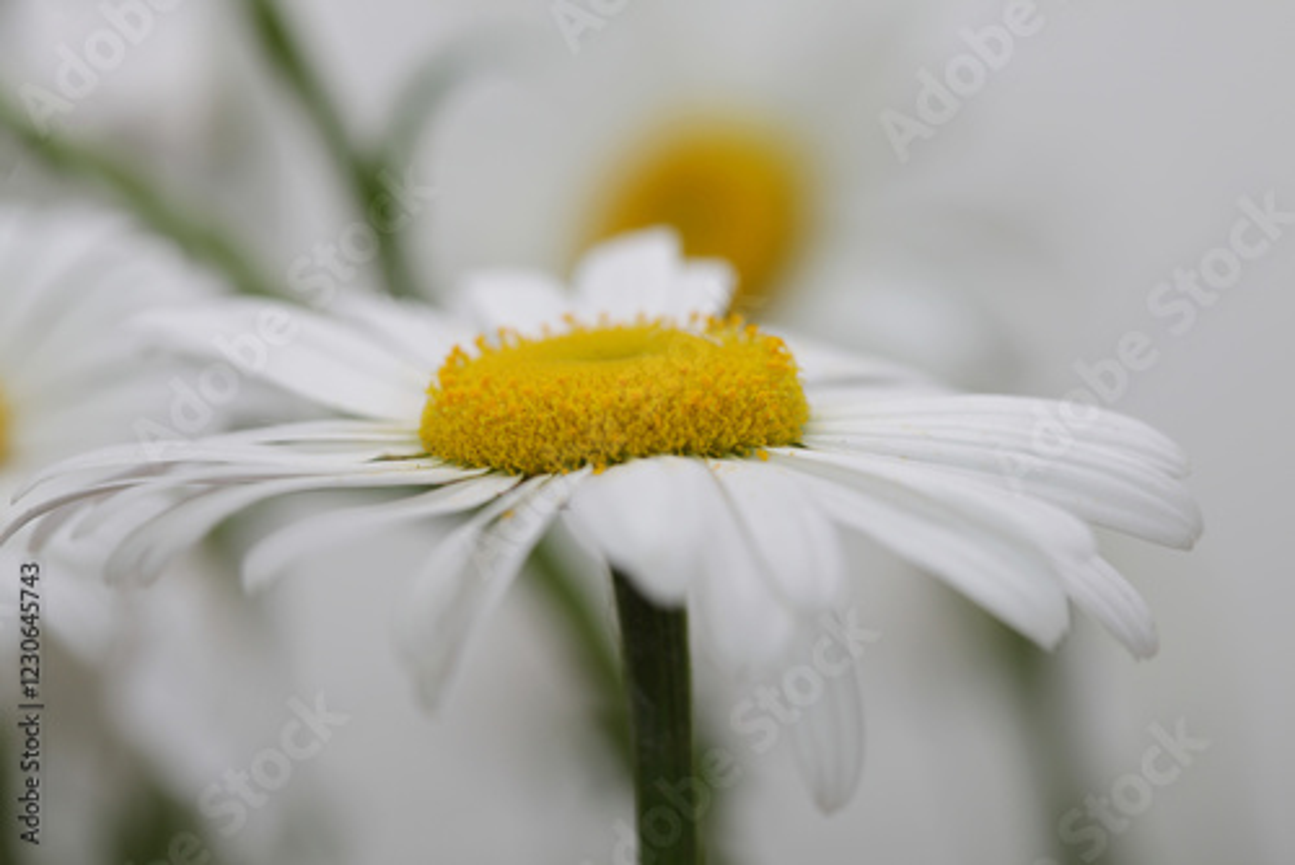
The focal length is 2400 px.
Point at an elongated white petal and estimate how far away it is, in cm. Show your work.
Location: (231, 457)
Edge pixels: (19, 488), (439, 462)
Apparent span = sqrt((439 - 19)^2 + (488 - 462)^2) = 421 px
Physical span ≈ 2.1 cm
Depth = focal length * physical span / apparent span = 2400 * 2.1 / 421 = 12.0 cm
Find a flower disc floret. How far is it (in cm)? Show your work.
Location: (612, 397)
Edge pixels: (426, 413), (799, 381)
Apparent span = sqrt((799 - 426)^2 + (413 - 381)^2) = 374 px
Physical span ≈ 2.0 cm
Depth = focal length * physical span / apparent span = 2400 * 2.0 / 374 = 12.8 cm
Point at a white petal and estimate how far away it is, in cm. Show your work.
Location: (1034, 467)
Edge pixels: (811, 420), (1195, 503)
Apparent span = sqrt((1195 - 811)^2 + (503 - 420)^2) = 393 px
Physical span ≈ 1.9 cm
Depth = focal length * physical span / apparent span = 2400 * 1.9 / 393 = 11.6 cm
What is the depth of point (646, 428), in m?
0.122
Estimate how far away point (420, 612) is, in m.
0.104
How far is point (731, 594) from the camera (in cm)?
10.2
